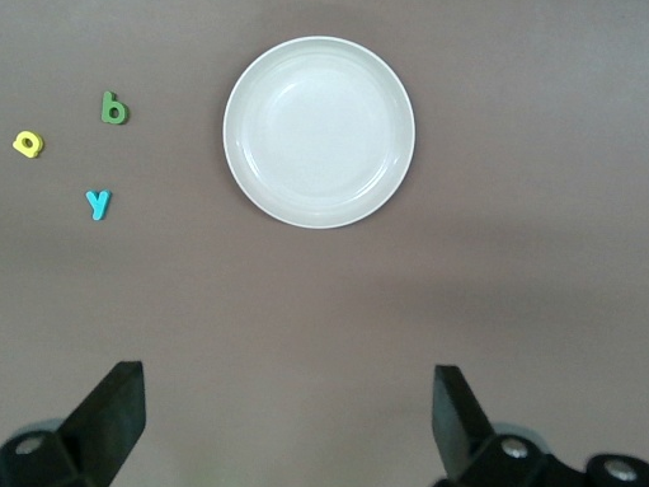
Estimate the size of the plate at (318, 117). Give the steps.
Real size ≈ 19.8 cm
Edge pixels: (319, 37), (319, 228)
Size in pixels = 228 − 37 = 191 px
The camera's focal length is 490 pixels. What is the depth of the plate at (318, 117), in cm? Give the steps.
Depth = focal length × real size / size in pixels = 490 × 19.8 / 191 = 50.8 cm
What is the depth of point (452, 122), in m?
0.533
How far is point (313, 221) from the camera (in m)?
0.534
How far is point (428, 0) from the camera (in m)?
0.507
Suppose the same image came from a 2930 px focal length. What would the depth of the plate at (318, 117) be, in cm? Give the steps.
Depth = focal length × real size / size in pixels = 2930 × 19.8 / 191 = 303.7 cm
